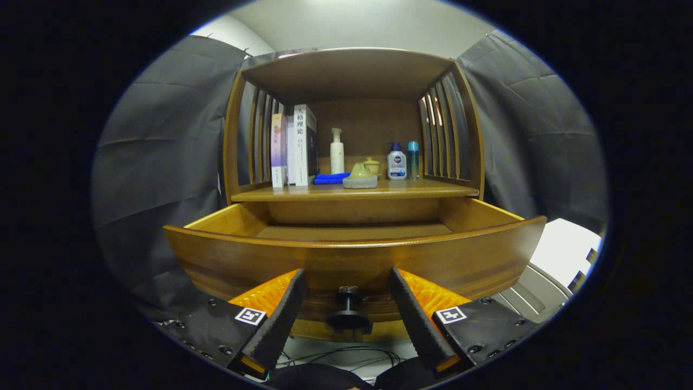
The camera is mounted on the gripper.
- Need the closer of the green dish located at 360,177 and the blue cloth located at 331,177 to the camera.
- the green dish
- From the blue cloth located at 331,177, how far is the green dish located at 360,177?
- 14.7 centimetres
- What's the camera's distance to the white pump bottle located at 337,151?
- 52.9 centimetres
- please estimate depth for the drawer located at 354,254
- 13.8 centimetres
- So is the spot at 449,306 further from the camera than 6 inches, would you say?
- nope
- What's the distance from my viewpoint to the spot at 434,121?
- 46.2 centimetres
